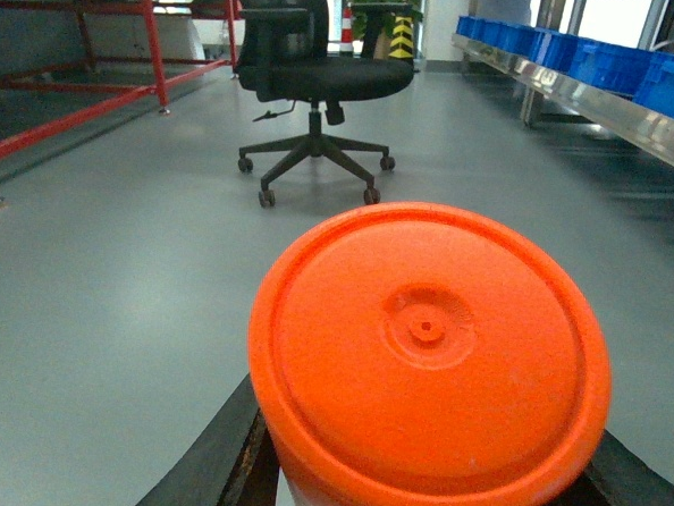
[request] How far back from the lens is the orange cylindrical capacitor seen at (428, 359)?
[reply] Looks like 6.2 centimetres.
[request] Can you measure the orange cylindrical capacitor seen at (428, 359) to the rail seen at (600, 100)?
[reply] I get 181.5 centimetres.
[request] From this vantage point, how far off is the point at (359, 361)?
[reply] That's 6.2 centimetres.
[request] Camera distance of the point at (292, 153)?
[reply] Estimated at 169.4 centimetres.
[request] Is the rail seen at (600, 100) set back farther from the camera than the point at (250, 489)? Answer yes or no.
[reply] yes
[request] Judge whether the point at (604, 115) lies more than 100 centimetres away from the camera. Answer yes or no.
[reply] yes
